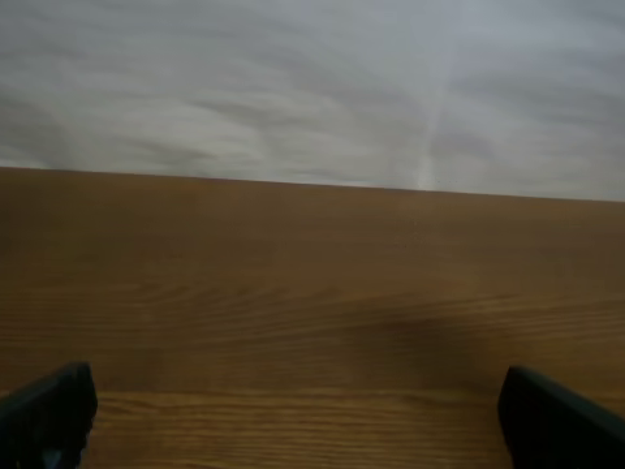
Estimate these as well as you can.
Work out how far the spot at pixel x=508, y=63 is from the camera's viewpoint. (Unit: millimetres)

595 millimetres

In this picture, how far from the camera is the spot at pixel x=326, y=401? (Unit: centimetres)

30.4 centimetres

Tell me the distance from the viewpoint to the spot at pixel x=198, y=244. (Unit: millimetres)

466 millimetres

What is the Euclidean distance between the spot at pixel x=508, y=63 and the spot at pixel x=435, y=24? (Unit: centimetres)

12.2 centimetres

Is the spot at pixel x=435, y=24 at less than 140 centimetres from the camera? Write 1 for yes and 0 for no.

1

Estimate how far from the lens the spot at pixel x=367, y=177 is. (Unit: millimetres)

658 millimetres

